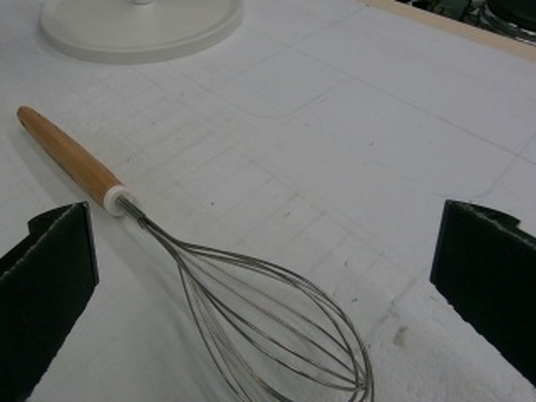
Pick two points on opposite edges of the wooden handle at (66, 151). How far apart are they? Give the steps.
Real span ≈ 1.7 cm
Endpoints: (56, 162), (75, 143)
Apparent span = sqrt((75 - 56)^2 + (162 - 143)^2) = 27 px
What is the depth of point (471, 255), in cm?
8.2
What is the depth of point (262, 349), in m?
0.16
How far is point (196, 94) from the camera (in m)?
0.29
